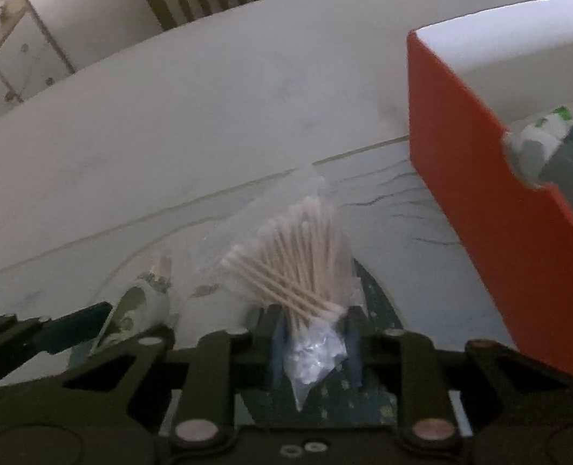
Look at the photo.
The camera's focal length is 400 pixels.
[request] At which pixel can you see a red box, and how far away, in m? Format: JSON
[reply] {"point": [514, 219], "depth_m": 0.154}
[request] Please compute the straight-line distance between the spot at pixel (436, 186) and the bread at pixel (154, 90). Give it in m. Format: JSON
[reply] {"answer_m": null}
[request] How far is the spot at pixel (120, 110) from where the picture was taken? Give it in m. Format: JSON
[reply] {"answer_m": 0.395}
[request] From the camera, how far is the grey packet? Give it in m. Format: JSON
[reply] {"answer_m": 0.186}
